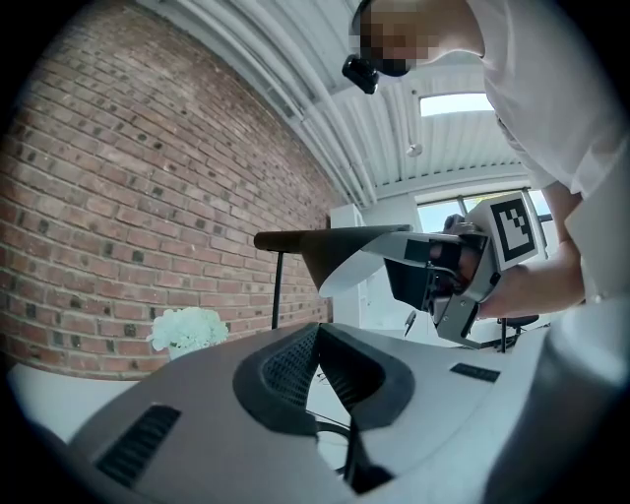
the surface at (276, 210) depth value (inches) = 36
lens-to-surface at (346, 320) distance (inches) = 46
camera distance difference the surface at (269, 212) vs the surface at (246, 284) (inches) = 8
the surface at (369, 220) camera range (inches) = 100
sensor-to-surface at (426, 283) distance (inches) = 6
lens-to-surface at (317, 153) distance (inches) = 60
